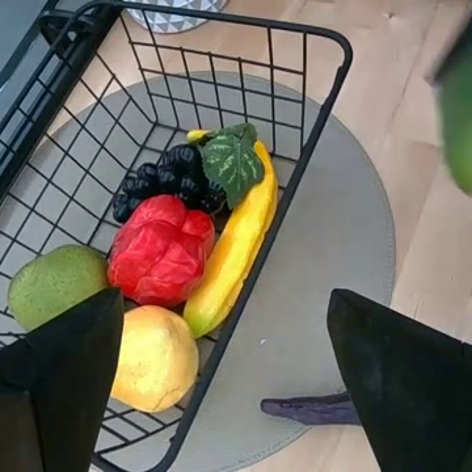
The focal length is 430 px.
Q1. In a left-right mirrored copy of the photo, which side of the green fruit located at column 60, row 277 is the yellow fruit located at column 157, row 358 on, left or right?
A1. left

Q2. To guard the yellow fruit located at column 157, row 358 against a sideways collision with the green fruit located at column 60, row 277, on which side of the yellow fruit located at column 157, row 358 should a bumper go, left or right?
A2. left

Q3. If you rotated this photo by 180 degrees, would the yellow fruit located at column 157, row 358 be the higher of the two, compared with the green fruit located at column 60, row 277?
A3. yes

